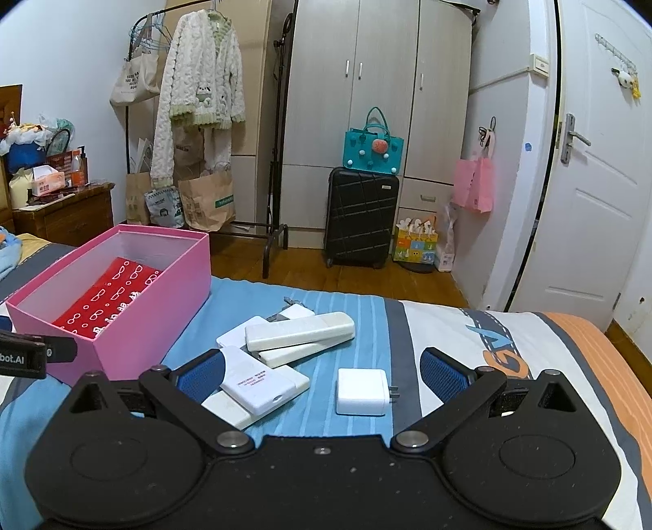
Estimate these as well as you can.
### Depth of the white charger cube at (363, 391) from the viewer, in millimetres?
291

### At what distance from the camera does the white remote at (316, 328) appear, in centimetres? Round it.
38

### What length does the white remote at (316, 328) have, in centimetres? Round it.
14

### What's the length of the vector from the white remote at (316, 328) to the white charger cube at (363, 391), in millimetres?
113

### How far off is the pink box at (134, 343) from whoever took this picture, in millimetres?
276

